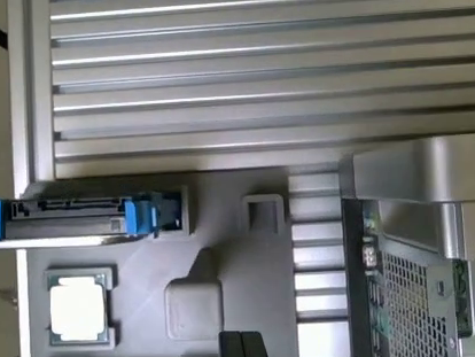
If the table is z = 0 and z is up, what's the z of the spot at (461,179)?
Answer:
168 mm
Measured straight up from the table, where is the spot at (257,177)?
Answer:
0 mm
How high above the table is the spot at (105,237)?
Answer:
151 mm
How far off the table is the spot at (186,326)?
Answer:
142 mm
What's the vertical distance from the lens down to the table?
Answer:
368 mm
